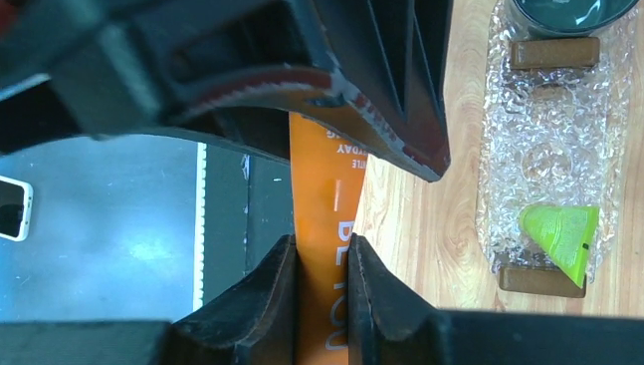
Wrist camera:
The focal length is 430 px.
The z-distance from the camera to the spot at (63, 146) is 56.2cm.
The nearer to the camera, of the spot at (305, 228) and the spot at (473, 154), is the spot at (305, 228).
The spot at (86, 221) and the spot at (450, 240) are 45.2cm apart.
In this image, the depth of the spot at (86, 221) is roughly 55.0cm.
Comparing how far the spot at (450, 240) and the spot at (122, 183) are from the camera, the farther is the spot at (122, 183).
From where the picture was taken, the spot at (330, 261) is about 12.0cm away.
